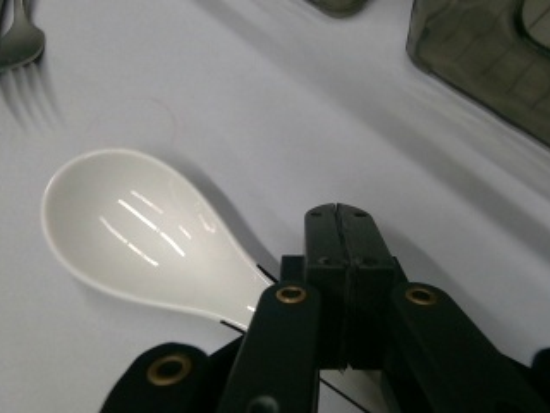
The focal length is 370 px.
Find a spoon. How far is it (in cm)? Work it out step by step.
Location: (138, 236)
Opposite edges: (44, 196), (257, 267)
Size in pixels = sqrt((257 - 44)**2 + (267 - 196)**2) = 225 px
Actual size ~ 7.0 cm
Distance from the camera = focal length * actual size / size in pixels = 370 * 7.0 / 225 = 11.5 cm
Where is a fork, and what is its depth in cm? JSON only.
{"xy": [19, 47], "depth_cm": 16.7}
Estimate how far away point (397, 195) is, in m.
0.119
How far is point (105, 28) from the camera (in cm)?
16.8
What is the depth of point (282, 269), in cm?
8.6
